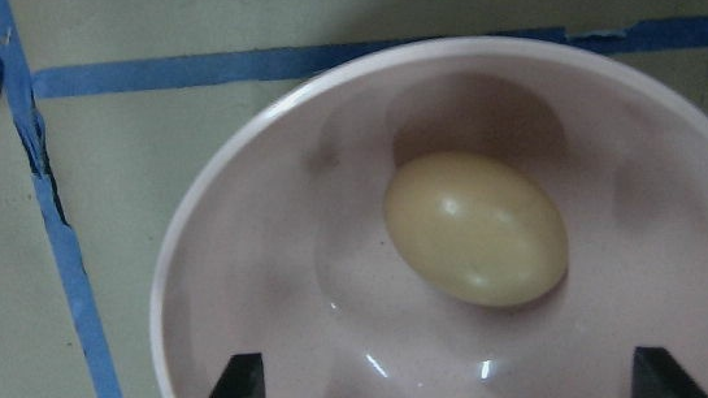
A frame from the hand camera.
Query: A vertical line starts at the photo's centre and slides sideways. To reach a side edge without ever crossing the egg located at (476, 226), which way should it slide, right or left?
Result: Left.
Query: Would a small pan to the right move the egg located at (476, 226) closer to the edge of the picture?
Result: No.
